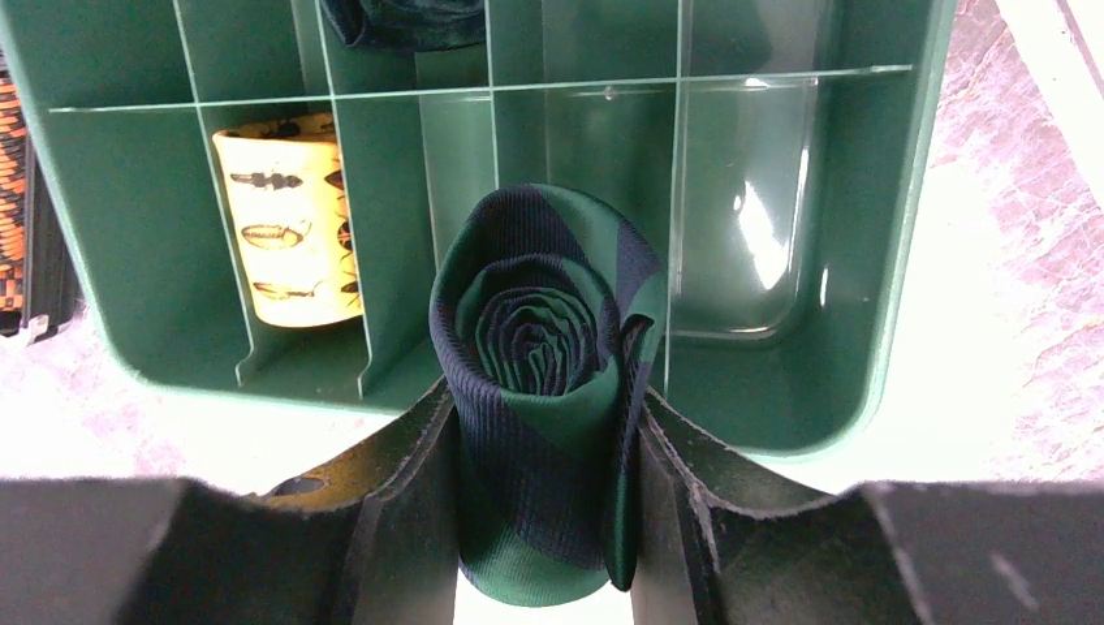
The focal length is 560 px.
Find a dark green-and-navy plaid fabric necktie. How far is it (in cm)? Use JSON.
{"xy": [550, 289], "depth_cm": 13.9}
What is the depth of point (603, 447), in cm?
11.0
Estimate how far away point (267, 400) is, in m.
0.230
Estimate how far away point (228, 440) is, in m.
0.368
